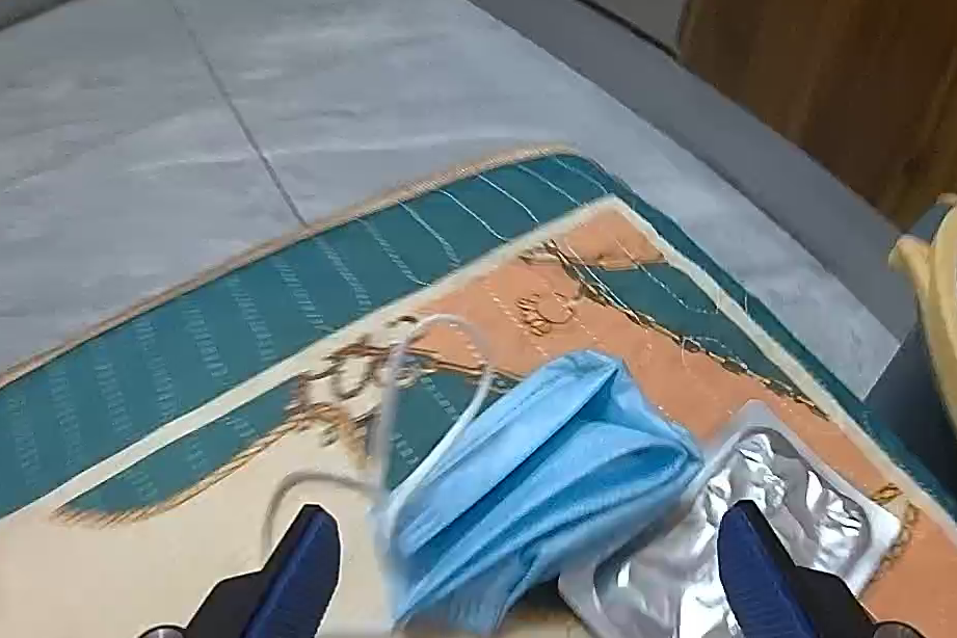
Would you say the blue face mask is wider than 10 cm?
No
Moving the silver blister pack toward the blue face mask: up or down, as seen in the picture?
up
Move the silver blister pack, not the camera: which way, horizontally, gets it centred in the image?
left
